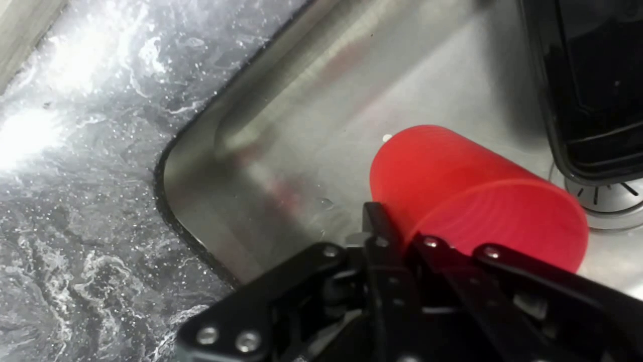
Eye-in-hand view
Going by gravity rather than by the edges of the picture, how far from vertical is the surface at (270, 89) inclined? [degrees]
~61°
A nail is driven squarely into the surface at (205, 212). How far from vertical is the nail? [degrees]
~89°
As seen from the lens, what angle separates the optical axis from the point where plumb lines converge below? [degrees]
~21°
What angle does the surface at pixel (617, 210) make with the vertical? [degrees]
~89°
